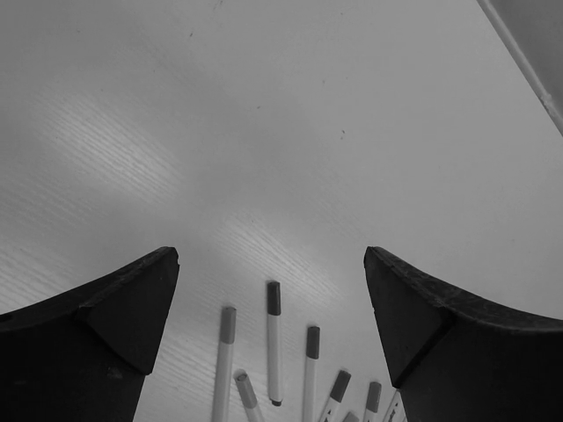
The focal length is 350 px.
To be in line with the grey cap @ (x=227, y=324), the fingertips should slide 1.8 in left.
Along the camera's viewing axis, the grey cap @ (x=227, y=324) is 12.2 in out.
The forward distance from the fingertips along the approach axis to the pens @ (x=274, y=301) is 2.4 in.
